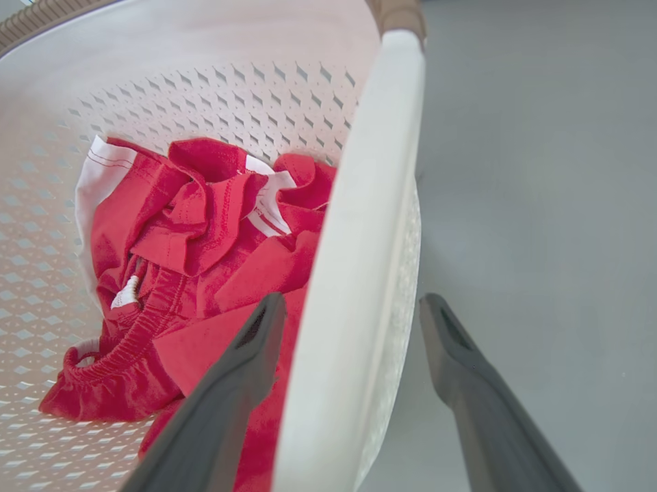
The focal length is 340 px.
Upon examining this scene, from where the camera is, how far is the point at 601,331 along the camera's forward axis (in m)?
0.163

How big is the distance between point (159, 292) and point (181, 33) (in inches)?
5.54

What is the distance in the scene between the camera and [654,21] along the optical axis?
17.6 cm

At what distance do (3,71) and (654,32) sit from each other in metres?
0.370

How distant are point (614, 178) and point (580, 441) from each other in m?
0.139

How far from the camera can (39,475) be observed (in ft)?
0.578

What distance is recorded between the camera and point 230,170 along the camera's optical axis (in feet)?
0.727

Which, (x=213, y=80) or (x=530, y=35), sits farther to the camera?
(x=530, y=35)

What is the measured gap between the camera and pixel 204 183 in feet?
0.695

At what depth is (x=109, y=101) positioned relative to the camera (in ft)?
0.661

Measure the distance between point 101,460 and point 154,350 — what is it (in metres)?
0.068

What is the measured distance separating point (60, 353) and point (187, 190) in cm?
15.0

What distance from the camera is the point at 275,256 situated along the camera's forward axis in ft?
0.557

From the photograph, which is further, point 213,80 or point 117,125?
point 117,125

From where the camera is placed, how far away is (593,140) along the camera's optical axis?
0.177 m

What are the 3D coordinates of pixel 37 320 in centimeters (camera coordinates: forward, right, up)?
(23.0, -19.7, -5.1)

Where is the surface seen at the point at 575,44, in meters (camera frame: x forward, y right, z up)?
(0.192, 0.151, 0.124)

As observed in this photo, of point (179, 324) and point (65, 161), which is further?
point (65, 161)

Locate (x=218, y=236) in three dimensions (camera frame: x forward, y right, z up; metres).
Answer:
(0.206, -0.066, 0.006)

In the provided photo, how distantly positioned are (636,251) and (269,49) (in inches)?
8.02

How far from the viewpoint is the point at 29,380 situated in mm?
220
